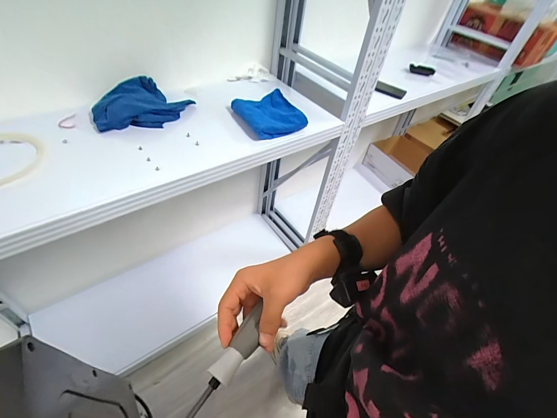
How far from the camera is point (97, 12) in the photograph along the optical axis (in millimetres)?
952

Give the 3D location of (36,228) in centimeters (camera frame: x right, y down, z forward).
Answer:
(-44.7, 3.7, 53.7)

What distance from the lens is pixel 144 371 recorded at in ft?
3.743

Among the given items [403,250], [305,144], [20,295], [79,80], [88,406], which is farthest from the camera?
[79,80]

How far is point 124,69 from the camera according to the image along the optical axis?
1235 mm

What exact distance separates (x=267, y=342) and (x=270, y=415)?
1033 mm

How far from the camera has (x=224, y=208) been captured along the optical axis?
4.867ft

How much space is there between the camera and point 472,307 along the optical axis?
208mm

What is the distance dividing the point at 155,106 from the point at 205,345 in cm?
100.8

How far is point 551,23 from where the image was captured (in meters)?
1.443

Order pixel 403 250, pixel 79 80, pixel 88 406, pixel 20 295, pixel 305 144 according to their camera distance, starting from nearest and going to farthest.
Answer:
1. pixel 403 250
2. pixel 88 406
3. pixel 305 144
4. pixel 20 295
5. pixel 79 80

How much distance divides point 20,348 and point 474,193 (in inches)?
17.85

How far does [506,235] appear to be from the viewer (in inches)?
8.42

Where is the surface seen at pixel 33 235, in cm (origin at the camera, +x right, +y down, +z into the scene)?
(-45.5, 5.0, 53.9)

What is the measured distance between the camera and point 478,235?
22.8 centimetres

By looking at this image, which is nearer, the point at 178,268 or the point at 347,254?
the point at 347,254

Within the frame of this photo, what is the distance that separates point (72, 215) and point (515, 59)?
6.624 feet

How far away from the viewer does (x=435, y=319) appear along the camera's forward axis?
235mm

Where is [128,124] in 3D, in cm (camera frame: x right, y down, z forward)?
(-38.5, -21.8, 74.4)

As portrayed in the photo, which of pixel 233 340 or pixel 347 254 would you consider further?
pixel 347 254

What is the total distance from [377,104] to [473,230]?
84.1cm

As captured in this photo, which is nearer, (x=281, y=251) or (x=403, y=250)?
(x=403, y=250)

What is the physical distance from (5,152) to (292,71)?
91.4 cm
